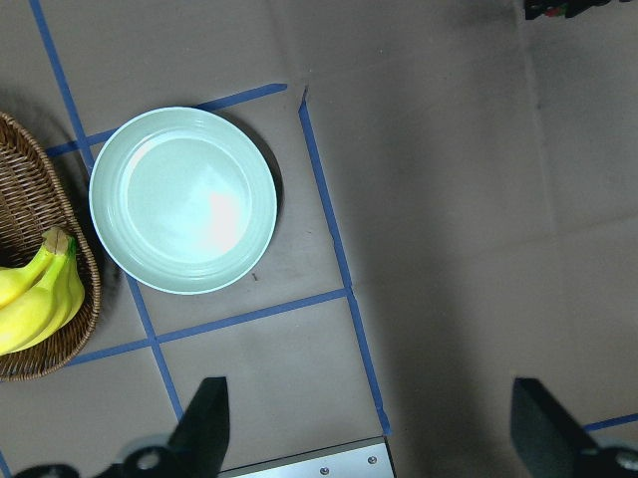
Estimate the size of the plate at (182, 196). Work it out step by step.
True size ≈ 19.6 cm
Edge pixels: (115, 132), (251, 268)
Size in the image = sqrt((251 - 115)^2 + (268 - 132)^2) = 192 px
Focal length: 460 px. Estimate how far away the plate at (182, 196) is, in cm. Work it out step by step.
Depth = focal length * true size / size in the image = 460 * 19.6 / 192 = 47.0 cm
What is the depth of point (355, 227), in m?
0.513
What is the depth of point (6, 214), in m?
0.504
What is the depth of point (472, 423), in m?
0.557
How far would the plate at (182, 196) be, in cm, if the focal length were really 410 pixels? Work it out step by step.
Depth = focal length * true size / size in the image = 410 * 19.6 / 192 = 41.9 cm
